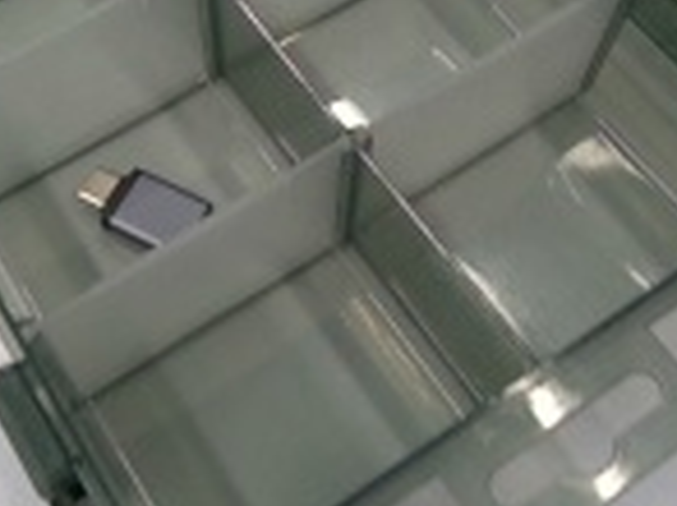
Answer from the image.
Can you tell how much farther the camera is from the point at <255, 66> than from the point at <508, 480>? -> 0.038 m
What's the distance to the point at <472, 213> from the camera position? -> 0.211 m
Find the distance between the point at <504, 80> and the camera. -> 0.187 m
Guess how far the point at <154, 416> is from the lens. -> 0.191 m
